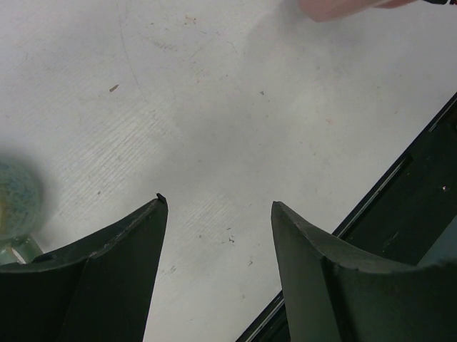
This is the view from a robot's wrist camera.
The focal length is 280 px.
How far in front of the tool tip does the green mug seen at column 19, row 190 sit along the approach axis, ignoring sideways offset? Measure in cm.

The green mug seen at column 19, row 190: 6.6 cm.

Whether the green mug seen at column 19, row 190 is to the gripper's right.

no

